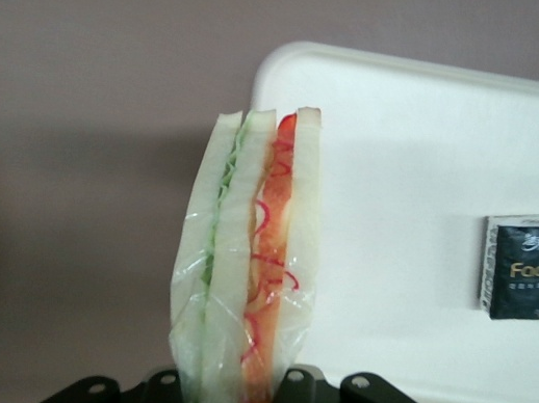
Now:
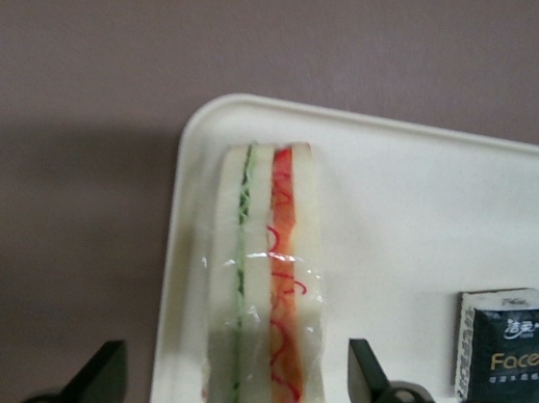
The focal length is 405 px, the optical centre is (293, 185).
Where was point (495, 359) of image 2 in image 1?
[515, 268]
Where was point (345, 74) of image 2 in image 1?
[390, 26]
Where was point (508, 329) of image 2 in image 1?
[526, 242]
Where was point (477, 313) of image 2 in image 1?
[499, 229]
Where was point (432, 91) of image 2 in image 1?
[464, 40]
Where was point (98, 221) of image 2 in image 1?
[189, 148]
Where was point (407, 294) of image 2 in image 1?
[439, 216]
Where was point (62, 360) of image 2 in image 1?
[159, 260]
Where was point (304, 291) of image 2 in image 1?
moved
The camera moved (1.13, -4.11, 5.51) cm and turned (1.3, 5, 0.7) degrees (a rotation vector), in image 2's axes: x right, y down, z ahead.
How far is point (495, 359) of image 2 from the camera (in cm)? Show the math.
In image 1: (515, 268)
Lens distortion: small
Without the rotation = (515, 268) rotated by (-1.3, -5, -0.7) degrees = (473, 271)
Parallax in y = 271 - 359 = -88 px
Pixels from centre = 271 - 185 = 86 px
Depth = (focal length × move down - pixels from centre × move ahead) / parallax = (405 × (-4.11) - 86 × 5.51) / (-88) = (-1664.55 - 473.86) / (-88) = -2138.41 / (-88) = 24.3 cm
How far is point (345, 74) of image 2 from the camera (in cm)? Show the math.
In image 1: (390, 26)
Lens distortion: small
Without the rotation = (390, 26) rotated by (-1.3, -5, -0.7) degrees = (351, 38)
Parallax in y = 38 - 74 = -36 px
Pixels from centre = 38 - 185 = -147 px
Depth = (focal length × move down - pixels from centre × move ahead) / parallax = (405 × (-4.11) - (-147) × 5.51) / (-36) = (-1664.55 - (-809.97)) / (-36) = -854.58 / (-36) = 23.7 cm
